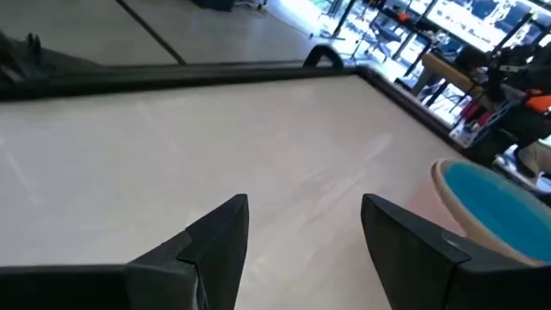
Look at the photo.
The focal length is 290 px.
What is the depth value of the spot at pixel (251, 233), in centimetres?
Approx. 26.2 cm.

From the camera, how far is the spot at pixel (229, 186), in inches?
Approx. 11.6 in.

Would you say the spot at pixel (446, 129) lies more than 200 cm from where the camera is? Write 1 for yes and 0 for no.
0

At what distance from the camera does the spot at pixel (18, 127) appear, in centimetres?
Approx. 23.8 cm.

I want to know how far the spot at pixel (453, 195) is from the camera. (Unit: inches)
Approx. 10.3 in.

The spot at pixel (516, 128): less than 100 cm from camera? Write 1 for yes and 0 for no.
1

